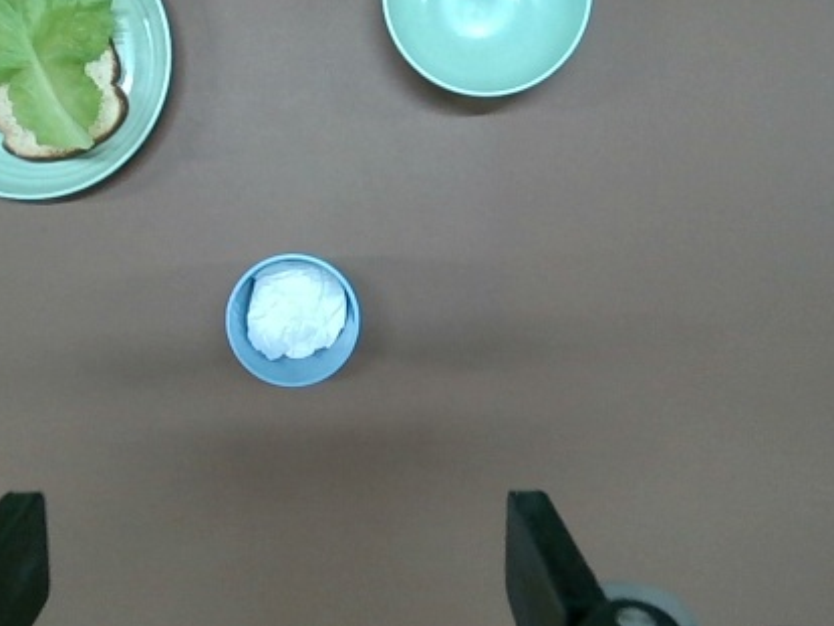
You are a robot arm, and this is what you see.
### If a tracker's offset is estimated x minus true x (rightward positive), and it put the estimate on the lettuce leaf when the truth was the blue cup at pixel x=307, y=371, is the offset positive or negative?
Negative.

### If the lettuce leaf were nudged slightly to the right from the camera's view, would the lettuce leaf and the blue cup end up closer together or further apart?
Closer together.

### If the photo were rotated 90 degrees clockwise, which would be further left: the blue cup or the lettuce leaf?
The blue cup.

